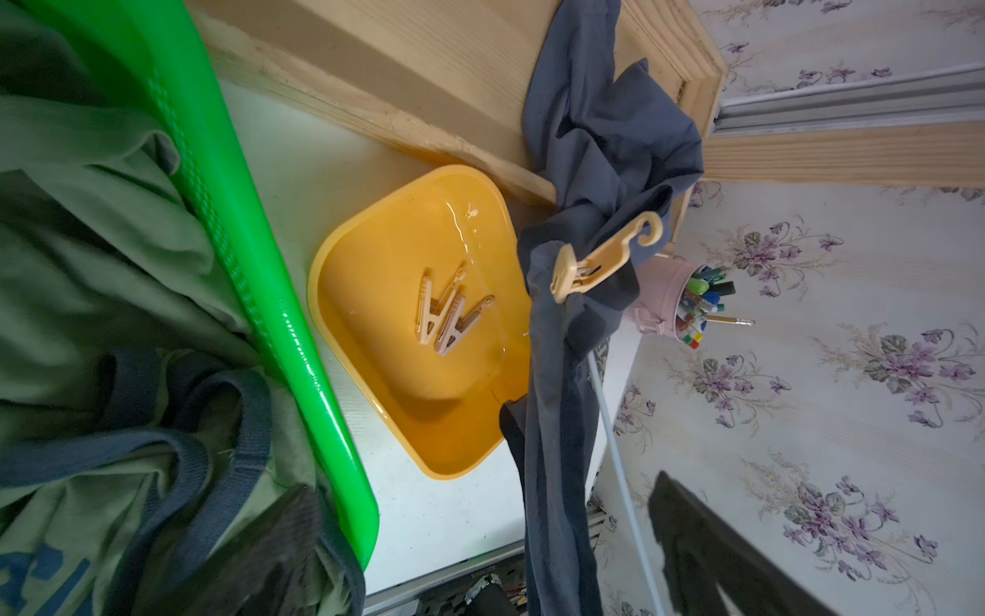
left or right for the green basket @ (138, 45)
left

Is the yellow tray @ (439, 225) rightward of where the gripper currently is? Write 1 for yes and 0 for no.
0

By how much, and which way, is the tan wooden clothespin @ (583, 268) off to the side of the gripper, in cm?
5.2 cm to the right

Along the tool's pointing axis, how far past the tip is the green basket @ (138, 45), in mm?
103 mm

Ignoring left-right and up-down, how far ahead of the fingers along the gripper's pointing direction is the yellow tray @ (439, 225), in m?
0.250 m

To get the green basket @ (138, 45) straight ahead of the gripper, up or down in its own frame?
up

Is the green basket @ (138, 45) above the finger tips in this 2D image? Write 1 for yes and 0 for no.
1

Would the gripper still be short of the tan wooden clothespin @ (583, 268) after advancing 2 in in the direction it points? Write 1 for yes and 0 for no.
1

